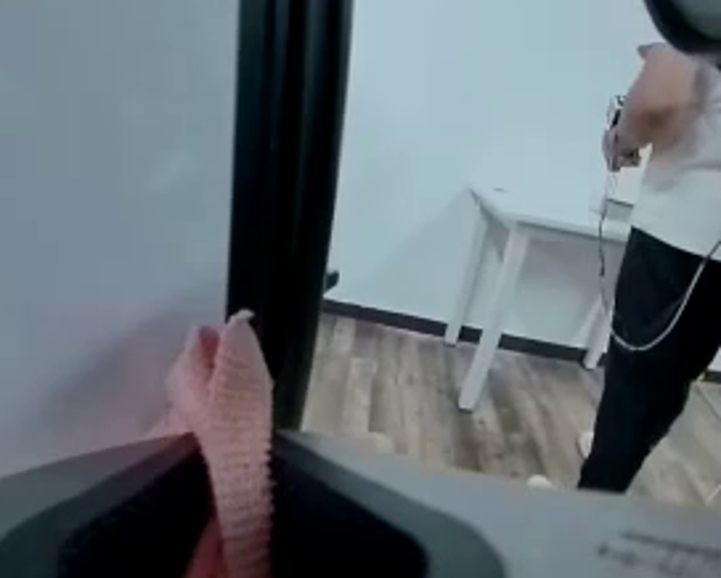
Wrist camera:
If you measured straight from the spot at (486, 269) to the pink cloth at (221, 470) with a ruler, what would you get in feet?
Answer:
Around 5.7 ft.
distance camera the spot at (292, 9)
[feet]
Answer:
Around 0.3 ft.
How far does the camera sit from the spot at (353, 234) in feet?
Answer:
Around 5.5 ft.
